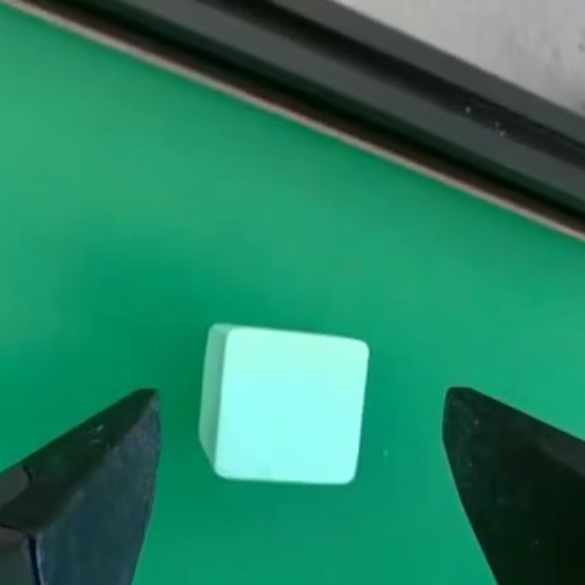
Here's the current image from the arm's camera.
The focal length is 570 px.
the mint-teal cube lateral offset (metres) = left: 0.003
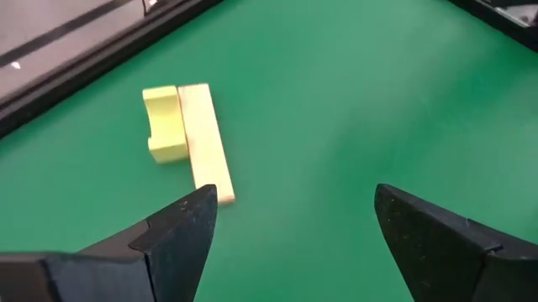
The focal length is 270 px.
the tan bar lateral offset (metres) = left: 0.070
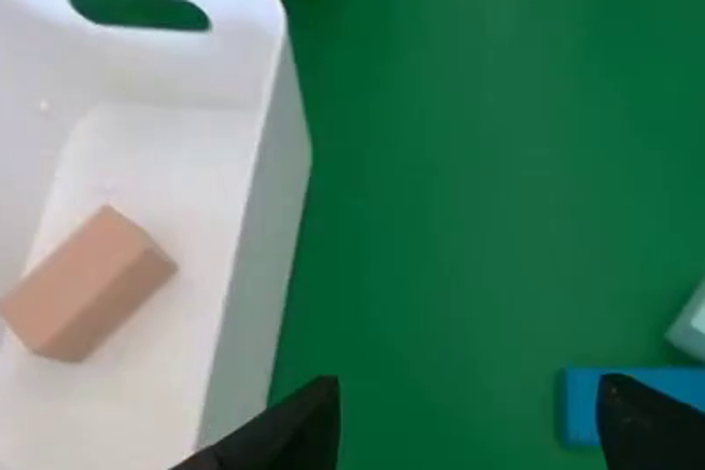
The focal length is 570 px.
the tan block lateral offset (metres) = left: 0.140
